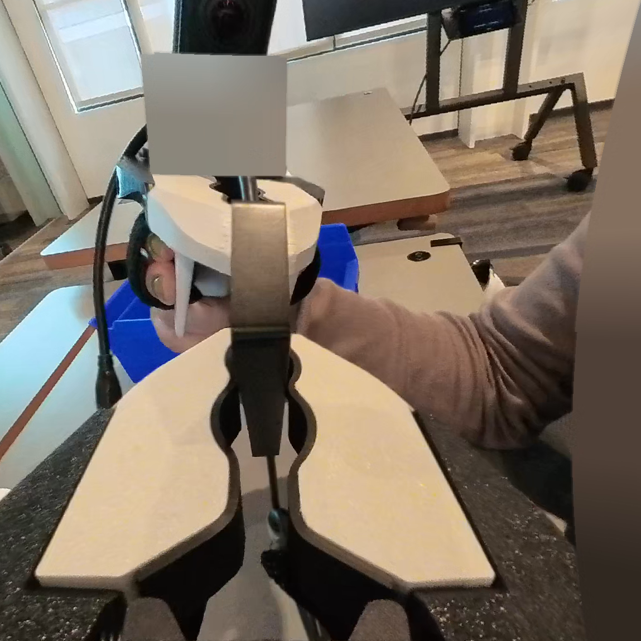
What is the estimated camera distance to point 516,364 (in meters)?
0.36

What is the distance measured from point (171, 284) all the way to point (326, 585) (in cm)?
13.6

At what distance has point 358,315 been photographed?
0.33m

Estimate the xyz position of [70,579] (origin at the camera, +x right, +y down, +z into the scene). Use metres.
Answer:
(-0.035, 0.036, 0.054)

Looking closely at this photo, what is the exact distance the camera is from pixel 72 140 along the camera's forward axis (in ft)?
13.08

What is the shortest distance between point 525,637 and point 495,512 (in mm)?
20

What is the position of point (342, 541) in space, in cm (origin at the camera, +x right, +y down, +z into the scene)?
(0.3, 3.4, 6.5)

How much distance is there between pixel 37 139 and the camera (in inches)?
146.85

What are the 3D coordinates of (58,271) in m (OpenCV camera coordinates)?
(-1.786, -0.321, 2.903)

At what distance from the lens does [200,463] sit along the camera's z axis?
76mm

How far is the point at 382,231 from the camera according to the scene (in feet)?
2.78

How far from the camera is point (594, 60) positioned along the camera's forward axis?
3.78 meters

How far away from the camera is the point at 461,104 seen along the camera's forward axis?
8.968 feet

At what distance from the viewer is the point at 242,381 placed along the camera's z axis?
0.339ft
